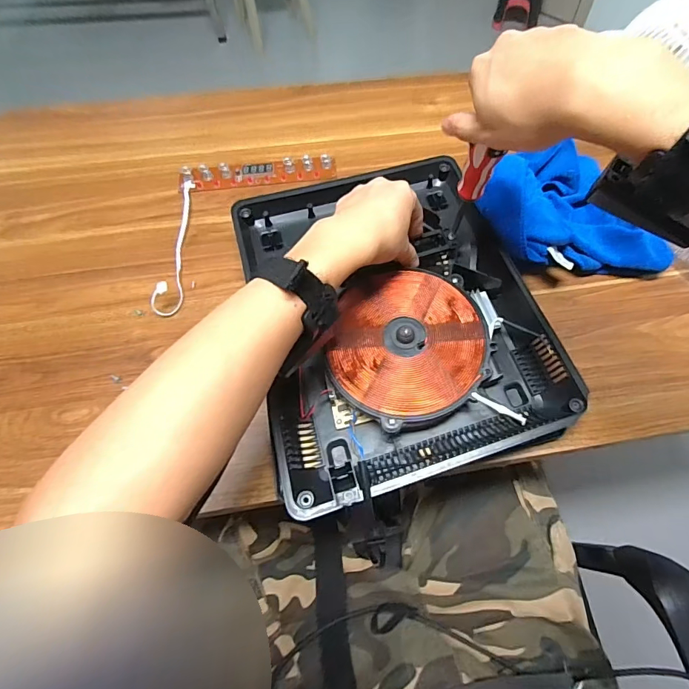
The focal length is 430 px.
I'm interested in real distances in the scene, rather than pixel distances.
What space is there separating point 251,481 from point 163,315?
8.24 inches

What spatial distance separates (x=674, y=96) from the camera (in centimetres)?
18.2

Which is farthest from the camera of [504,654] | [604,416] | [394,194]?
[504,654]

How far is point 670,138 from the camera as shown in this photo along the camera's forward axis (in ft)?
0.591

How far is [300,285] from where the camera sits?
0.287 m

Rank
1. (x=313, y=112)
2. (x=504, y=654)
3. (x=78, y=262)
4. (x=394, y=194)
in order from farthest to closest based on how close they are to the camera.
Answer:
1. (x=313, y=112)
2. (x=78, y=262)
3. (x=504, y=654)
4. (x=394, y=194)

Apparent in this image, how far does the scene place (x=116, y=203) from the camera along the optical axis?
0.577 meters

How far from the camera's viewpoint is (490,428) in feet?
1.294

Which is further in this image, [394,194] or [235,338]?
[394,194]

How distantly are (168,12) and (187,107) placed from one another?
1882mm

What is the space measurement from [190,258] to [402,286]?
263 millimetres

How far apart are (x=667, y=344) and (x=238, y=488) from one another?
46.4 cm

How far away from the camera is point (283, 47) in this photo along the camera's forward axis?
203.7 centimetres

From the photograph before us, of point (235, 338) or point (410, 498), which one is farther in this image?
point (410, 498)

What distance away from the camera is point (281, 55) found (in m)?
2.048

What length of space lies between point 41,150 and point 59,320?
0.928ft

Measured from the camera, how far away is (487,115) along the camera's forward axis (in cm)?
26.1

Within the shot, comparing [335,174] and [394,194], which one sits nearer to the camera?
[394,194]

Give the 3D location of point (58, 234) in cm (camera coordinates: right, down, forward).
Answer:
(-34.7, -13.8, 55.4)

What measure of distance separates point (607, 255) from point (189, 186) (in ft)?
1.746

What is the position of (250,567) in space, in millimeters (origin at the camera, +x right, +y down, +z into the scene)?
(-105, 253, 534)

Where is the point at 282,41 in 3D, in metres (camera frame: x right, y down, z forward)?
(-0.305, -1.513, 2.027)

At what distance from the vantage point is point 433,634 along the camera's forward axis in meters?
0.485
